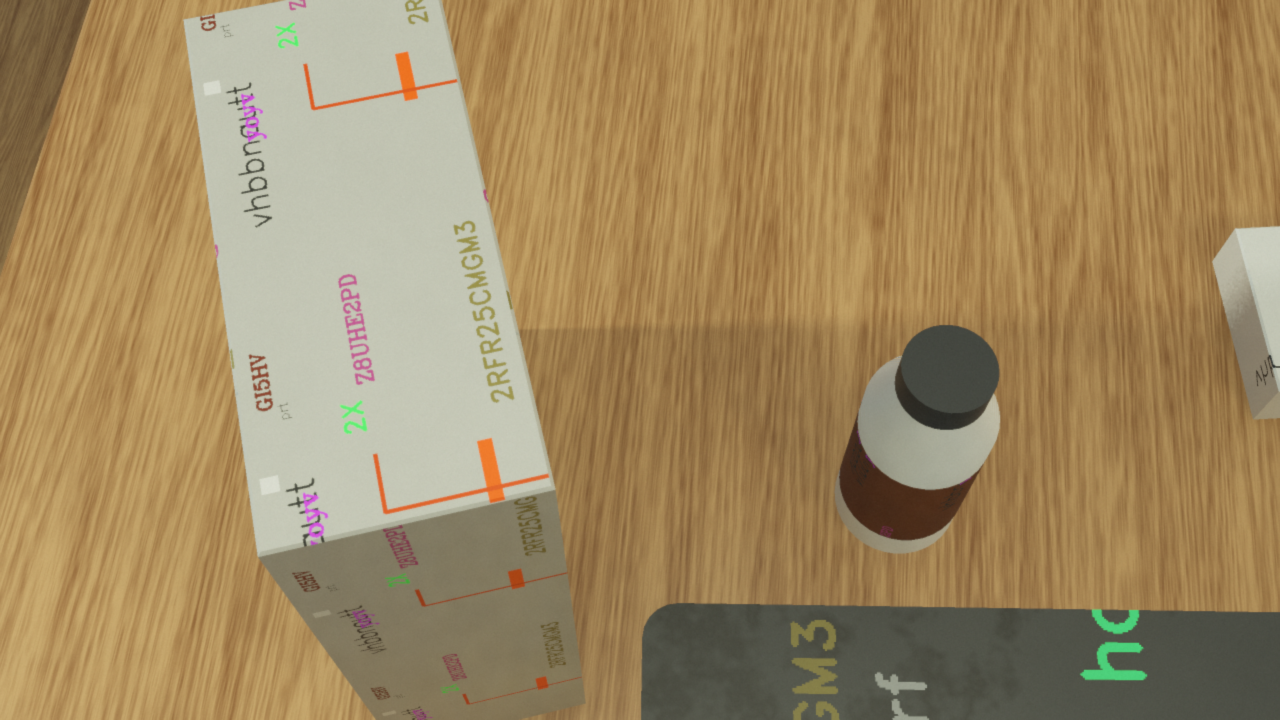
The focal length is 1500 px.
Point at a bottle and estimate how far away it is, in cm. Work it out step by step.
Position in the image: (919, 440)
Endpoints: (859, 408), (980, 468)
Apparent span = sqrt((980 - 859)**2 + (468 - 408)**2) = 135 px
Physical span ~ 4.3 cm
Distance = focal length * physical span / apparent span = 1500 * 4.3 / 135 = 47.8 cm
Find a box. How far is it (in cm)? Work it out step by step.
Position in the image: (381, 360)
Endpoints: (234, 384), (521, 343)
Apparent span = sqrt((521 - 234)**2 + (384 - 343)**2) = 290 px
Physical span ~ 6.7 cm
Distance = focal length * physical span / apparent span = 1500 * 6.7 / 290 = 34.7 cm
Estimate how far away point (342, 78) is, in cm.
38.3
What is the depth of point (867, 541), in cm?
54.7
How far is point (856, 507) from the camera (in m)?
0.53
